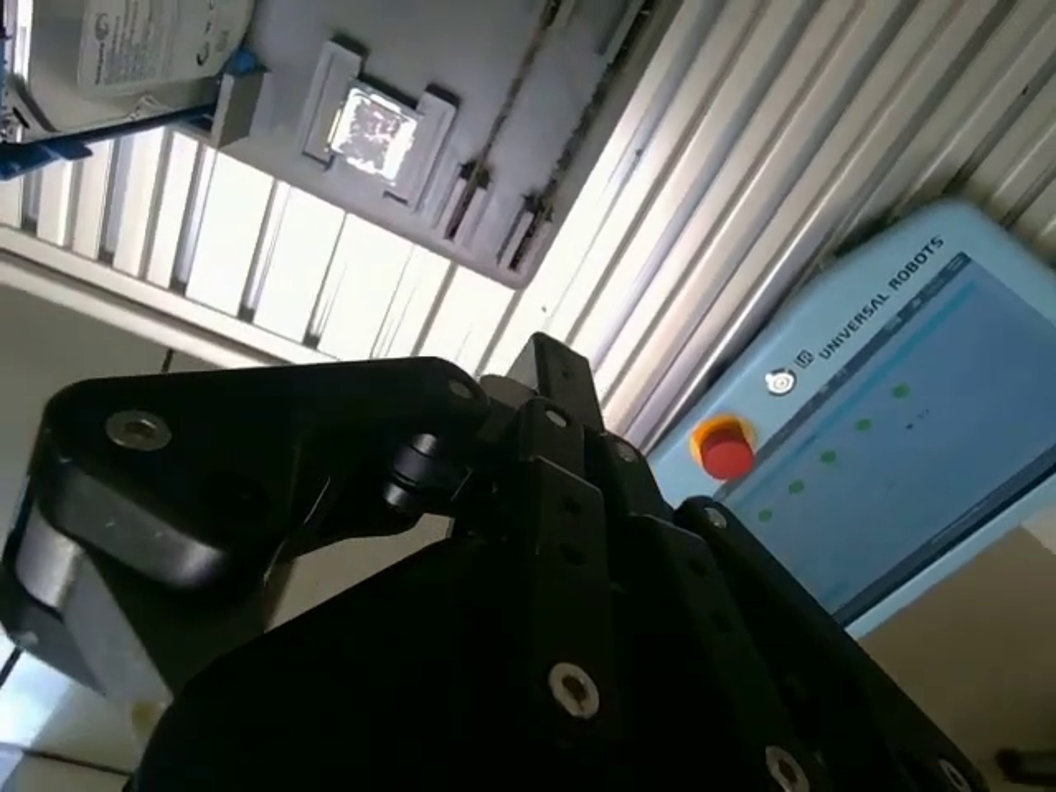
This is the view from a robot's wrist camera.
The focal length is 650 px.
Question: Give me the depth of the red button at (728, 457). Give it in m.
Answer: 0.367 meters

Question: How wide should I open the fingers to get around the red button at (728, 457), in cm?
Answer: 2.8 centimeters

